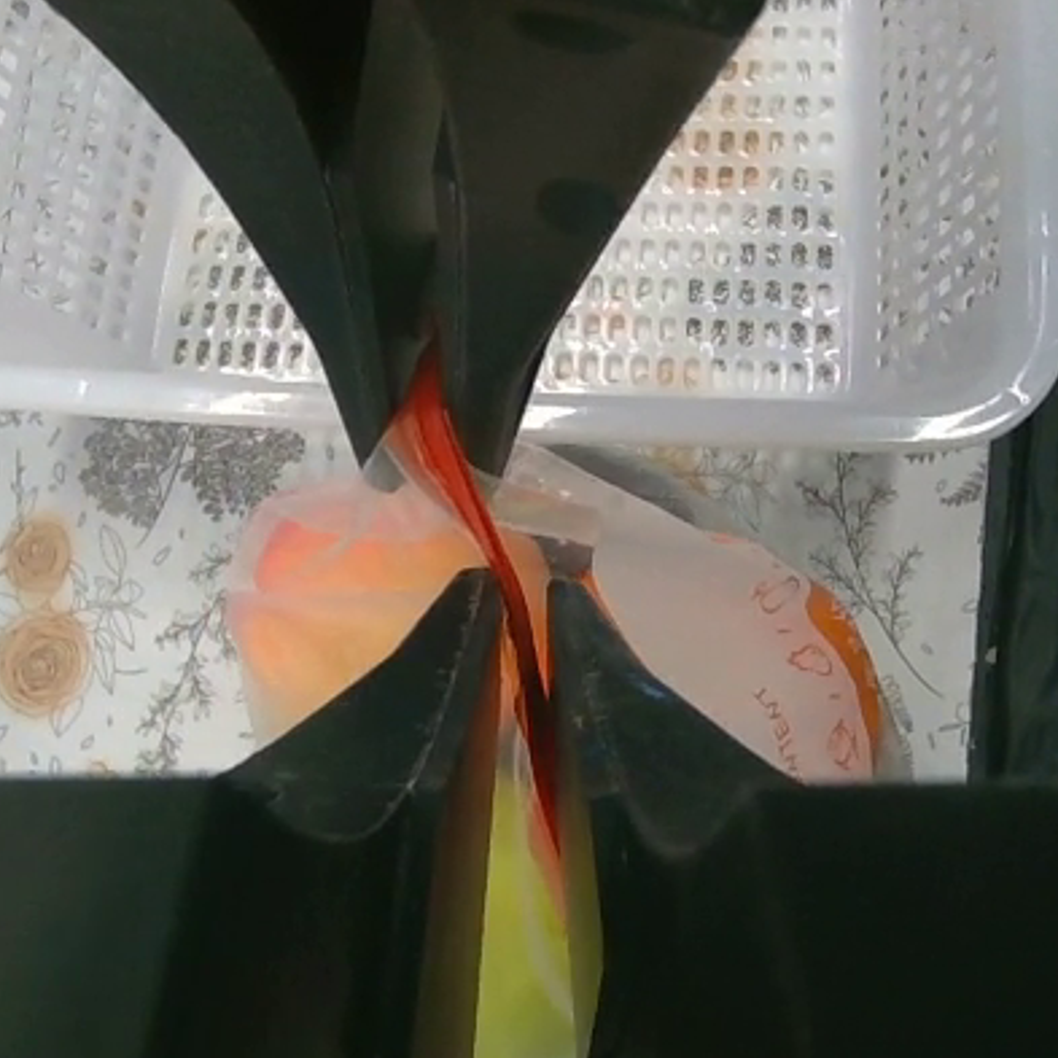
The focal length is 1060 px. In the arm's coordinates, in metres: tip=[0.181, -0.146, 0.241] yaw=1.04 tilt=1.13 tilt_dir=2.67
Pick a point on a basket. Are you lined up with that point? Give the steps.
Basket: pixel (838, 259)
Going straight down, the gripper lands at: (608, 668)
Gap right in the image ≈ 0.089 m
Gap up in the image ≈ 0.151 m
Image right, in the arm's axes = (cos(yaw), sin(yaw)) = (cos(1.04), sin(1.04)) = (0.506, 0.862)
Image up, in the arm's axes = (-sin(yaw), cos(yaw)) = (-0.862, 0.506)
Move = gap right × image right + gap up × image up = 0.089 × (0.506, 0.862) + 0.151 × (-0.862, 0.506) = (-0.085, 0.153) m
Goal = tip + move = (0.181, -0.146) + (-0.085, 0.153) = (0.096, 0.007) m
Length of the move = √((-0.085)² + 0.153²) = 0.175 m
Lined up (within 0.02 m)? 0.175 ≥ 0.02, so no
